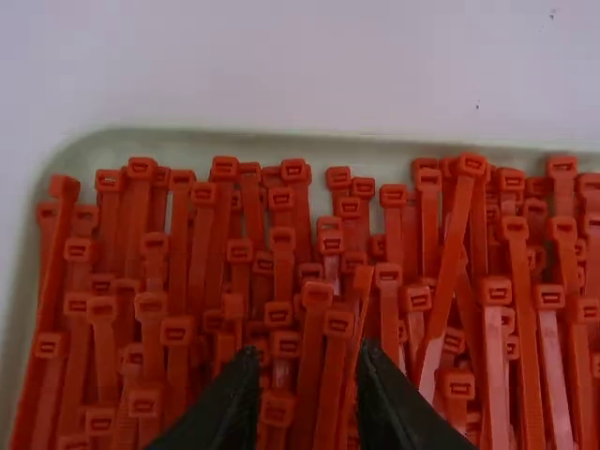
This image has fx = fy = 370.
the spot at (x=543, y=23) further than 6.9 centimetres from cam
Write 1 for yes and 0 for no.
1
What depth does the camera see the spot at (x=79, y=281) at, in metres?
0.123 metres
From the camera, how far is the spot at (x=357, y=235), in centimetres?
13.6 centimetres
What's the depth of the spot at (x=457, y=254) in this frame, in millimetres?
124 millimetres
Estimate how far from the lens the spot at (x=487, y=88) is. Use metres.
0.161 metres
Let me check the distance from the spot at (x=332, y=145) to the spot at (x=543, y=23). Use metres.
0.123 metres
